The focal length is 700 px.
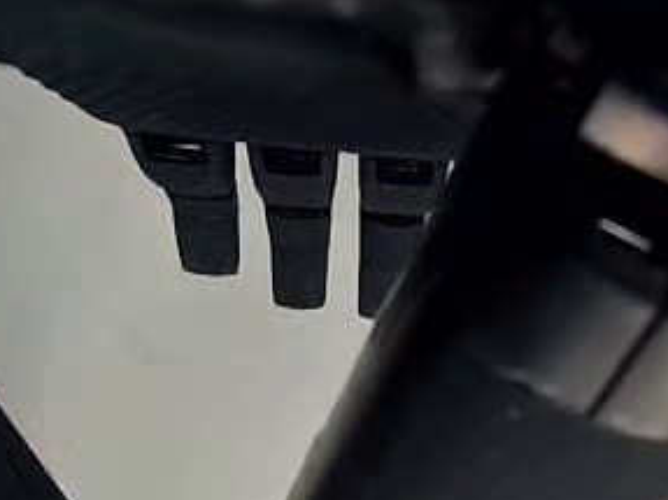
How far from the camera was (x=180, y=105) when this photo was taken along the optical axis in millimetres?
72

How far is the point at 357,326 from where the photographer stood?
37.3 cm

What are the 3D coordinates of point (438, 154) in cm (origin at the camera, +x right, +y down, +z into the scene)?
(1.1, -1.0, 7.7)

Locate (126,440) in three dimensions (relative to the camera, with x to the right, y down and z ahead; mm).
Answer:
(-133, 123, 458)

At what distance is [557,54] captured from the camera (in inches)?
2.08

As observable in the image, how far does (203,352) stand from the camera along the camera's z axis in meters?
0.439

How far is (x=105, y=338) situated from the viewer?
1.635ft

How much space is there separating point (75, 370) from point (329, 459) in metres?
0.481

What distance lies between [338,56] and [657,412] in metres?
0.037

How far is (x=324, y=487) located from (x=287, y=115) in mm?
35

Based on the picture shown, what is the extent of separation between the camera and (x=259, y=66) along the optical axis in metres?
0.061

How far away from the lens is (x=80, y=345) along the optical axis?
20.18 inches

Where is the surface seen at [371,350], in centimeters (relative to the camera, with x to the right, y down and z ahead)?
(0.3, 0.9, 6.3)

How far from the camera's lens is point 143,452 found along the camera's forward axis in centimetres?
44.7

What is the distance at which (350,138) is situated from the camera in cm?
7.4

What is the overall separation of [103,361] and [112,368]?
0.011m
